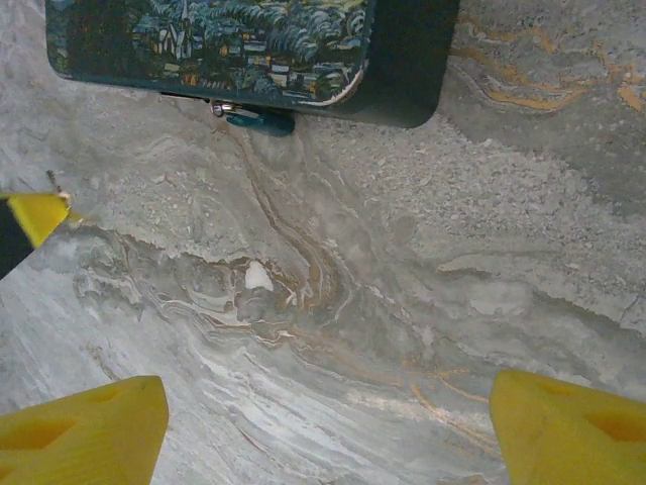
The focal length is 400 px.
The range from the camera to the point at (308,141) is 8.1 in.
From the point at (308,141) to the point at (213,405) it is 7.6 in.
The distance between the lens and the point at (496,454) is 6.9 in.
